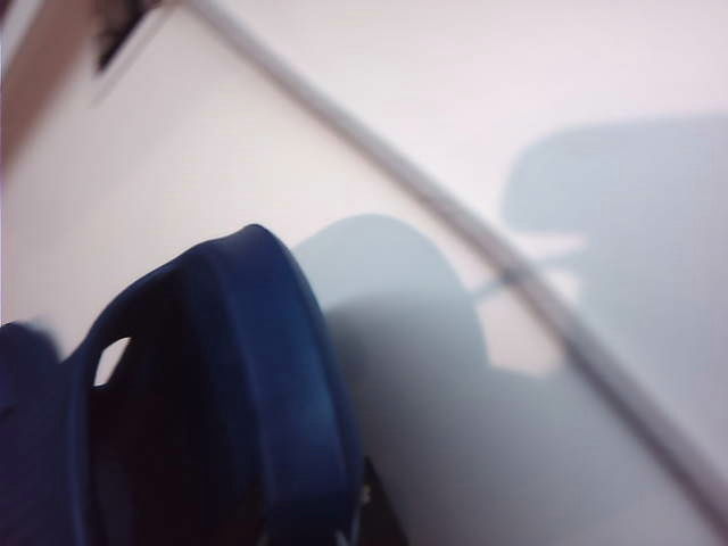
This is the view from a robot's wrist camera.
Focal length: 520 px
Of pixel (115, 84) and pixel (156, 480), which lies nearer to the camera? pixel (156, 480)
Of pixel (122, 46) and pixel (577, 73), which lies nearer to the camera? pixel (577, 73)
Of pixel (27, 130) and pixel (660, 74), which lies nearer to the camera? pixel (660, 74)
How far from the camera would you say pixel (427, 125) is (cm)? 16.5 cm
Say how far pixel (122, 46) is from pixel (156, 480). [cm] 27.8 cm
